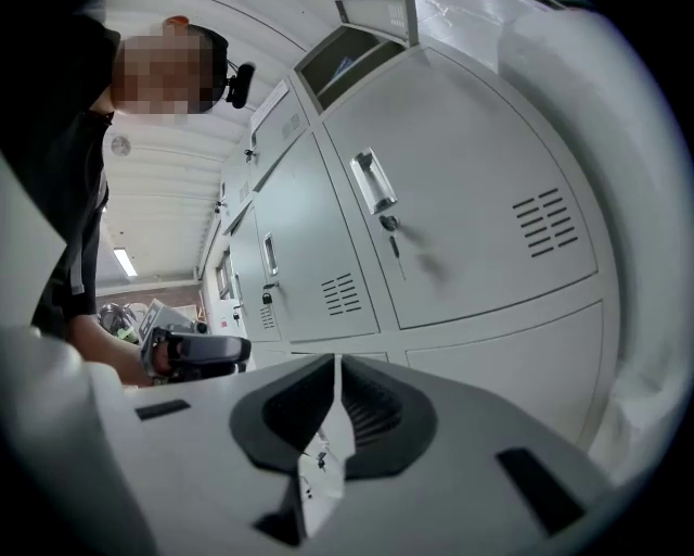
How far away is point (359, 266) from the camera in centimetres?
24.3

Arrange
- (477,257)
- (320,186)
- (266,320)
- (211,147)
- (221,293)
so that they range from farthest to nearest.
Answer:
(221,293), (211,147), (266,320), (320,186), (477,257)

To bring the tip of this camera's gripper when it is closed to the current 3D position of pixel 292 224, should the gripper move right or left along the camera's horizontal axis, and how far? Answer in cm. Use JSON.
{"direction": "left", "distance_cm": 9.7}

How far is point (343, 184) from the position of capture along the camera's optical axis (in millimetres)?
248

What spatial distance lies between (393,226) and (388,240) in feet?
0.074

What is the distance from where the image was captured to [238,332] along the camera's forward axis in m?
1.446

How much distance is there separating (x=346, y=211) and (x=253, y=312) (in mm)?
457

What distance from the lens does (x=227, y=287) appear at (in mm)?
3158

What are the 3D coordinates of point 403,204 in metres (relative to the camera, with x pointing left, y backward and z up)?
(-0.082, -0.194, 0.095)

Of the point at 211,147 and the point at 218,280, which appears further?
the point at 218,280

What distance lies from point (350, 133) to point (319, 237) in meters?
0.196

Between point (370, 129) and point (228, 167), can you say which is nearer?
point (370, 129)

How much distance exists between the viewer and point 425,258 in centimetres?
18.5

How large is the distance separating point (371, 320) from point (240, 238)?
55.6 centimetres

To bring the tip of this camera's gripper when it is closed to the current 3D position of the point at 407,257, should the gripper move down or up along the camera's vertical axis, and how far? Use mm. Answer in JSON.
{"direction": "up", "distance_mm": 79}

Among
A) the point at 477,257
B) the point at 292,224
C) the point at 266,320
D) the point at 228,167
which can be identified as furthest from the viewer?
the point at 228,167

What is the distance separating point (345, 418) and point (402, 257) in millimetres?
330

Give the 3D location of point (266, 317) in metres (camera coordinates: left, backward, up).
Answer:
(0.220, -0.451, -0.117)

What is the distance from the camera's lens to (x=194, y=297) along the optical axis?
3.312 m

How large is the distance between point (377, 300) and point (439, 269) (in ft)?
0.305

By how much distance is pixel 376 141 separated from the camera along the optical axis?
0.204 metres

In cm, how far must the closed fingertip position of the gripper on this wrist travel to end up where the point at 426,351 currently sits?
15.3

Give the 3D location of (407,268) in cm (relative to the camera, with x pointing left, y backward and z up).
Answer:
(-8.5, -20.1, 1.2)

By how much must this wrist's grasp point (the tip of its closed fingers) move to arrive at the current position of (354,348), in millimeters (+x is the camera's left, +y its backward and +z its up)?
(-29, -155, -65)

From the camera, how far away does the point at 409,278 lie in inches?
7.86

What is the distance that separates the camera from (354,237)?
24.5cm

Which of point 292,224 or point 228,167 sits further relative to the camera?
point 228,167
